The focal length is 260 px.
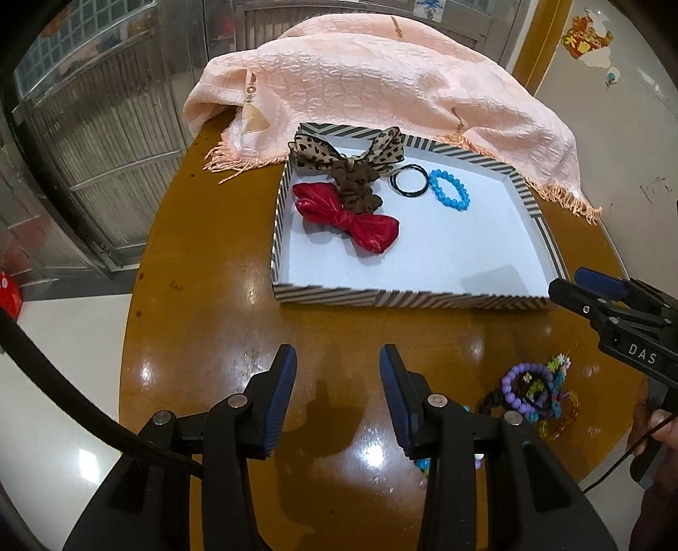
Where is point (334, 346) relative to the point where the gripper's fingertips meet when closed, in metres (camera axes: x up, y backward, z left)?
(-0.014, -0.072, 0.004)

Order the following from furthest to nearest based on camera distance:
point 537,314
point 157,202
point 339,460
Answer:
point 157,202 → point 537,314 → point 339,460

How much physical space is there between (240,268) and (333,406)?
5.62 inches

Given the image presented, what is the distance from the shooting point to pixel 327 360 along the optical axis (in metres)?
0.197

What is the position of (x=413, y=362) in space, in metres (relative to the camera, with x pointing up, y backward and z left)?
(-0.064, -0.202, -0.061)

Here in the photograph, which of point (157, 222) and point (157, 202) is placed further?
point (157, 202)

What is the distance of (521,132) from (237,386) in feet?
1.757

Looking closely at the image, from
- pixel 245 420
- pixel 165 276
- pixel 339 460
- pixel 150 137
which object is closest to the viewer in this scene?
pixel 245 420

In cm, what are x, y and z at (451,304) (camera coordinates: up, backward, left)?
(-1.8, -21.1, -9.7)

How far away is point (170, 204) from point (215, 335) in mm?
180

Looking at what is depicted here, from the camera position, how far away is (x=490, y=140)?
0.363 metres

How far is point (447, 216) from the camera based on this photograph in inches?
10.95

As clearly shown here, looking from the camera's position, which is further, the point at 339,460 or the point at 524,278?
the point at 524,278

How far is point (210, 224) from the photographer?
244 mm

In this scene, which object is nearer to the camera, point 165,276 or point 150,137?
point 165,276

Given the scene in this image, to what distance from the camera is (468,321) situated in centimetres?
22.4

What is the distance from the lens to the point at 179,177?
0.274 m

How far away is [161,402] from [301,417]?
0.392 ft

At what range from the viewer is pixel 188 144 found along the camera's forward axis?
611mm

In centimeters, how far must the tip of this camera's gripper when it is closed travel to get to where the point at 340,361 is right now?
7.1

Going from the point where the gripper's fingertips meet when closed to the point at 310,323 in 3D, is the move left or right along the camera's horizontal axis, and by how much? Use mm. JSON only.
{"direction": "left", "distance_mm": 24}

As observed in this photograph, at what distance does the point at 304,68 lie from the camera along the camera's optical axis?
0.264 meters

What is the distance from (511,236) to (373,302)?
0.226m

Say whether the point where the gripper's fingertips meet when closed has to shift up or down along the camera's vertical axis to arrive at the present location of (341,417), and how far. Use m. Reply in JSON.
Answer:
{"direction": "down", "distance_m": 0.065}

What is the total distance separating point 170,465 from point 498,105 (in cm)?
53.3

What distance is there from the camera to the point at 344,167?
0.257 m

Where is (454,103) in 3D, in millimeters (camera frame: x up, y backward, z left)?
(308, -333, -196)
